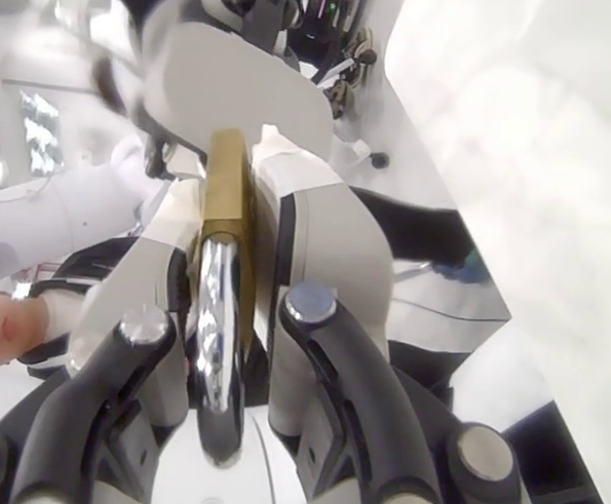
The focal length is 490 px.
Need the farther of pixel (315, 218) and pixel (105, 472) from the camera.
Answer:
pixel (315, 218)
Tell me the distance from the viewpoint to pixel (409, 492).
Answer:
3 inches
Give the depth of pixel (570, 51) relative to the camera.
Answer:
12 inches
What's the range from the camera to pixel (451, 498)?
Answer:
3 inches
